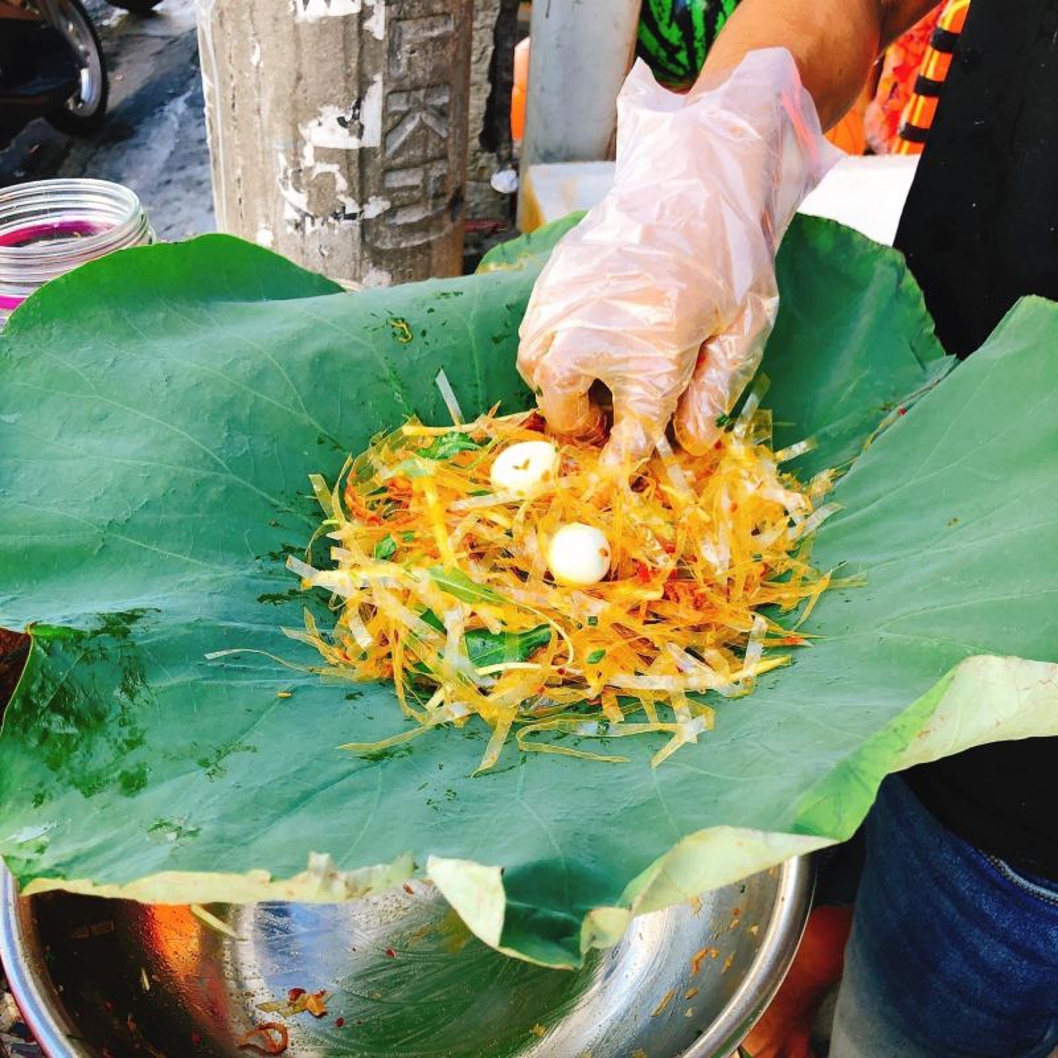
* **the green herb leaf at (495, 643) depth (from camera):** 22.7 inches
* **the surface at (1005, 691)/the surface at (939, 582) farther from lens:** the surface at (939, 582)
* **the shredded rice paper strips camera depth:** 22.9 inches
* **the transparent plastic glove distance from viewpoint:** 24.2 inches
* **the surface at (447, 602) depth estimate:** 22.8 inches
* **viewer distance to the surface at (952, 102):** 25.9 inches
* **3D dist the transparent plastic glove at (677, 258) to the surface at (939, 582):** 6.6 inches
